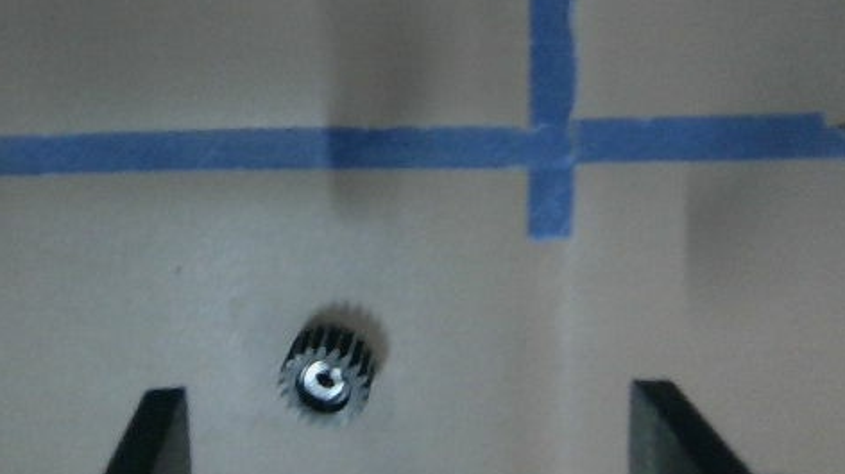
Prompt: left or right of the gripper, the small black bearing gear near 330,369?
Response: left

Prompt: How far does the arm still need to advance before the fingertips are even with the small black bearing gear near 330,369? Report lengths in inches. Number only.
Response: 1.5

